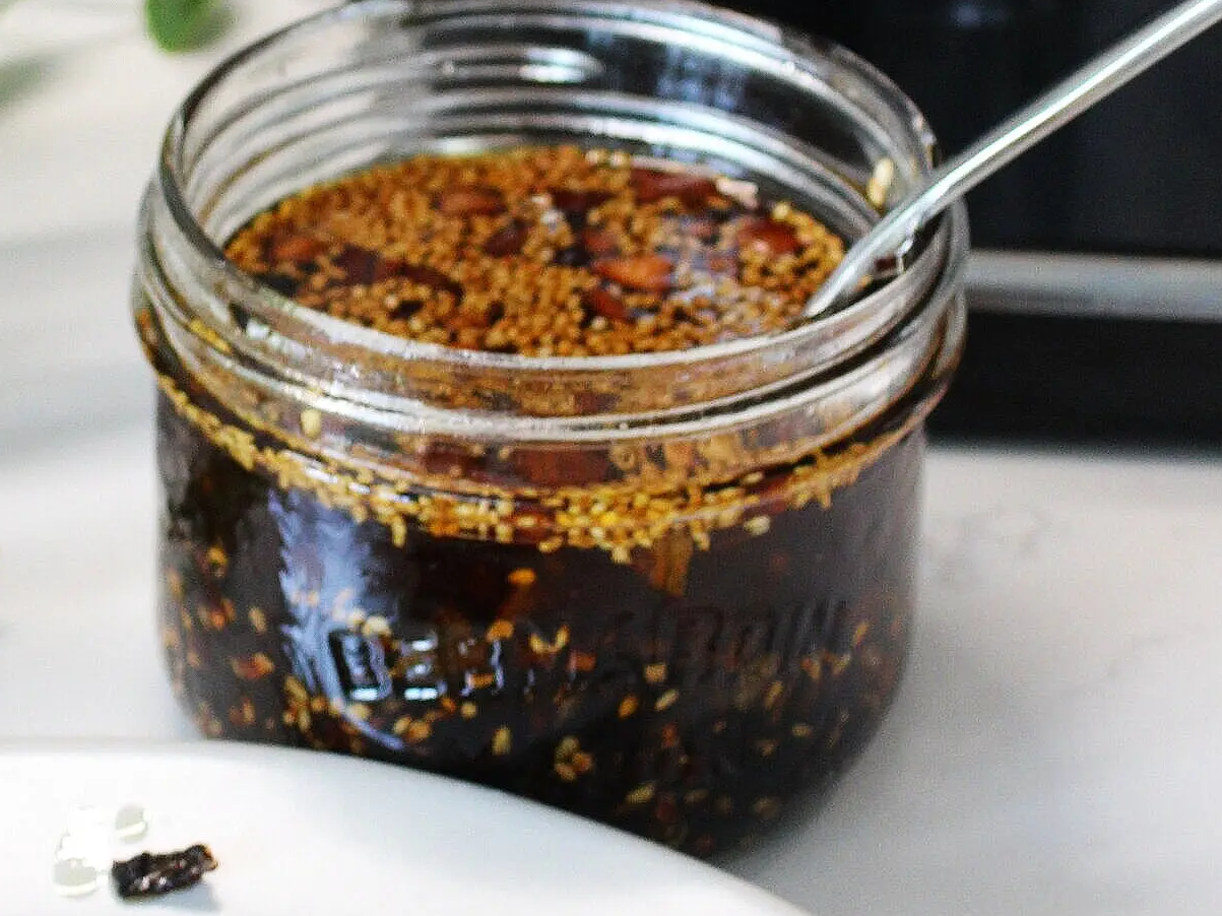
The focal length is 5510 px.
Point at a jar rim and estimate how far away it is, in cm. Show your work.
Location: (603, 118)
Opposite edges: (162, 164), (961, 216)
Span in the image = √((961 - 162)² + (216 - 164)²) = 801 px
Physical span ≈ 9.2 cm
Distance from the camera = focal length · physical span / span in the image = 5510 · 9.2 / 801 = 63.3 cm
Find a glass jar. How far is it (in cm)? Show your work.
Location: (547, 483)
Opposite edges: (318, 18), (767, 826)
Span in the image = √((767 - 318)² + (826 - 18)²) = 924 px
Physical span ≈ 10.1 cm
Distance from the camera = focal length · physical span / span in the image = 5510 · 10.1 / 924 = 60.2 cm
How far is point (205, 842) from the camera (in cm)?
59.7
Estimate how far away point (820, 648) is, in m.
0.606
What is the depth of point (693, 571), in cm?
59.1
